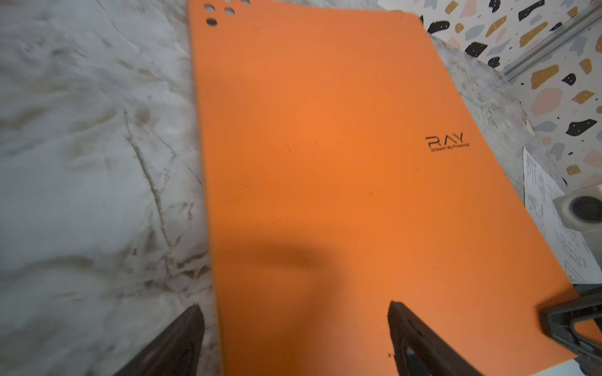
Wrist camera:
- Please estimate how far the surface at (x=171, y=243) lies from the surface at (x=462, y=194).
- Going straight from the surface at (x=171, y=243) to the surface at (x=462, y=194) covers 8.2 in.
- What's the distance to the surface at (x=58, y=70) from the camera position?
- The camera is separated from the surface at (x=58, y=70) by 5.0 in.
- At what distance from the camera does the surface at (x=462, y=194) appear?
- The distance between the lens and the surface at (x=462, y=194) is 6.5 in.
